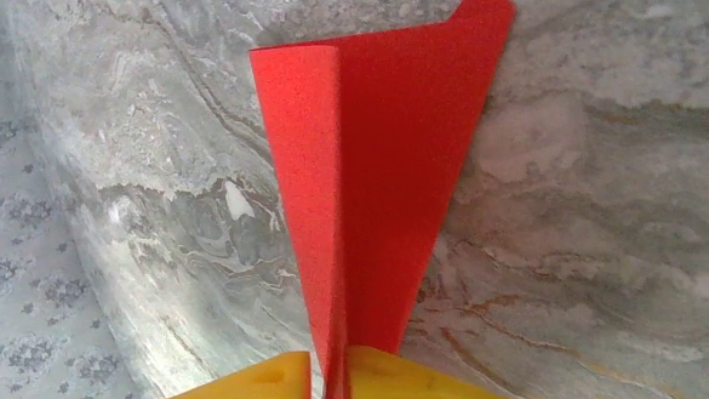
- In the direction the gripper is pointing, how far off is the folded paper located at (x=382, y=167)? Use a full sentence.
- Measured along the approach axis, the fingertips are short of the folded paper located at (x=382, y=167) by 32 mm.
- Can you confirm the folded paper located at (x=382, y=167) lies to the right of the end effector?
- yes
